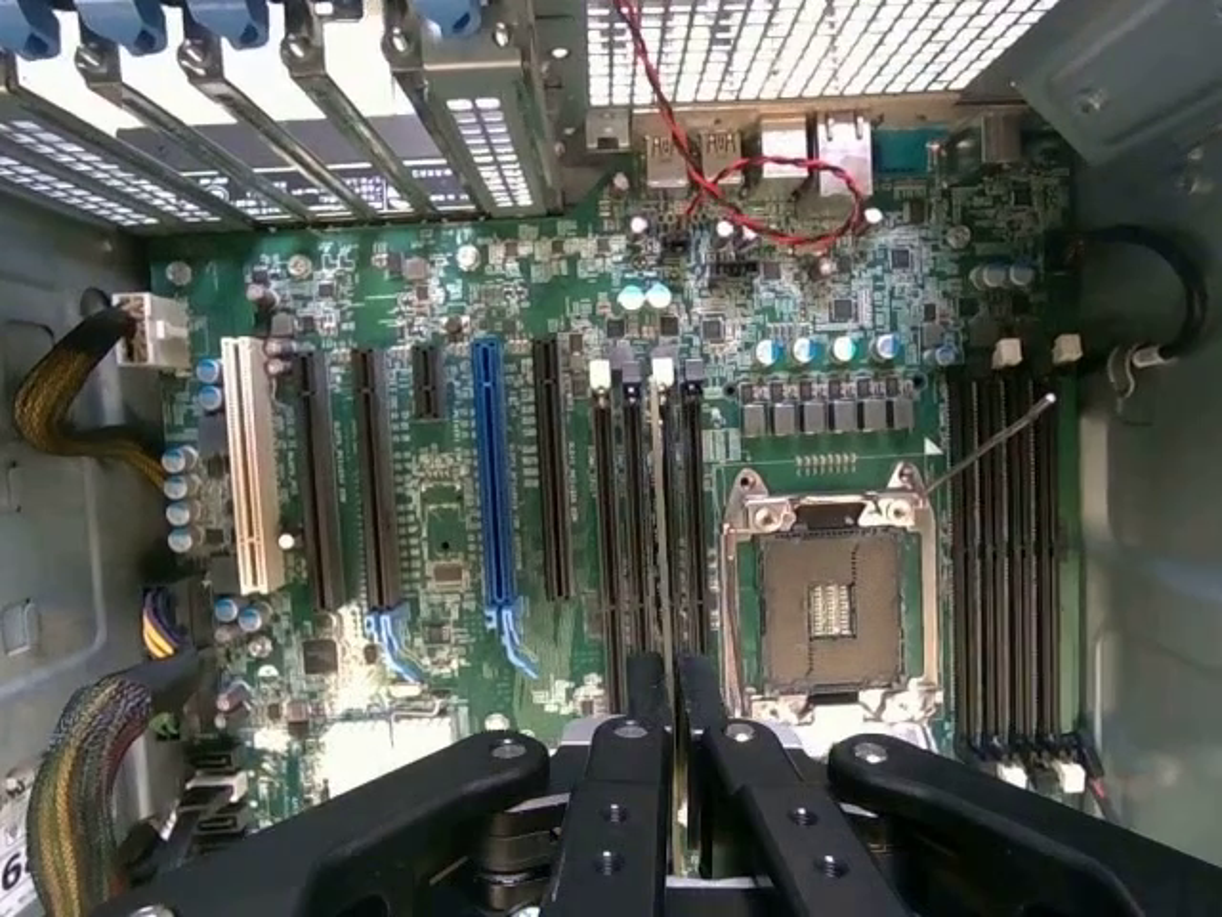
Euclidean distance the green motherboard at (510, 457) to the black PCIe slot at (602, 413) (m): 0.036
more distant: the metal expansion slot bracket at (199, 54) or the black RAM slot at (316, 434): black RAM slot
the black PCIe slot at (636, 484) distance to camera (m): 0.264
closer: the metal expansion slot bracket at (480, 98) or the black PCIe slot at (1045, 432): metal expansion slot bracket
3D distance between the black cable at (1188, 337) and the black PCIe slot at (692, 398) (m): 0.147
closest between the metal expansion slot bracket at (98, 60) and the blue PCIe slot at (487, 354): metal expansion slot bracket
